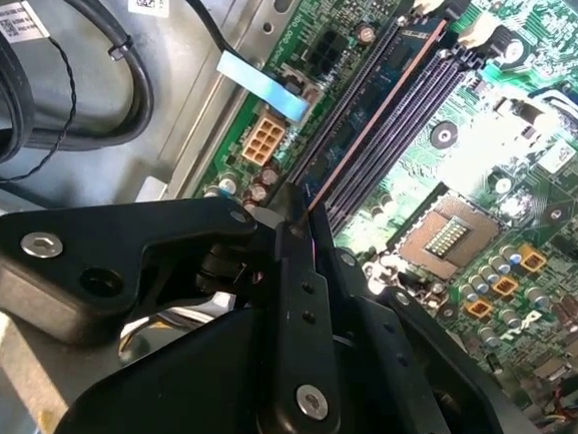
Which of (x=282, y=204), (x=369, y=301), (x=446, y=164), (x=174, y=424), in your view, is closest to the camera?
(x=174, y=424)

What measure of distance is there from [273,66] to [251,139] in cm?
3.0

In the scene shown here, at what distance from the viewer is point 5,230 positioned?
6.7 centimetres

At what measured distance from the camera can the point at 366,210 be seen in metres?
0.189

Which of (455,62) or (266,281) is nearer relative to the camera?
(266,281)

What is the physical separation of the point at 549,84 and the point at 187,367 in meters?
0.176

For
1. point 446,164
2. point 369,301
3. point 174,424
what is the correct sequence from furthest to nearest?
point 446,164 → point 369,301 → point 174,424

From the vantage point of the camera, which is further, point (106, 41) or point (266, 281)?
point (106, 41)

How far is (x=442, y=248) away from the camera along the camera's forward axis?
200mm

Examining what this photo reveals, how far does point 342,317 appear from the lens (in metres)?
0.100

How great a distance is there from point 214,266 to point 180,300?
12 mm

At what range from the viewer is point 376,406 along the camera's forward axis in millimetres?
73

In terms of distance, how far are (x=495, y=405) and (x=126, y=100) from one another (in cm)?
17.3

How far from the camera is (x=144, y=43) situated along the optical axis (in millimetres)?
161

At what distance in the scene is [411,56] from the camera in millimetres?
146

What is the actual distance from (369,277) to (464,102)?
91 mm

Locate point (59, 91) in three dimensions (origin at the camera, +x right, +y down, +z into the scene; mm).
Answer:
(-100, -54, 170)

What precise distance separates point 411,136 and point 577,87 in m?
0.071

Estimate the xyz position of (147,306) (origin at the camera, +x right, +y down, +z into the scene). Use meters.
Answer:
(-0.033, 0.021, 0.092)

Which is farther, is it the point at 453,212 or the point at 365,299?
the point at 453,212

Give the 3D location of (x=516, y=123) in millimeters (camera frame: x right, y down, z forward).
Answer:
(97, -40, 170)

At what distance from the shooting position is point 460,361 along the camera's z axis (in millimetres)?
98

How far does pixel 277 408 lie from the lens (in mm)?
59
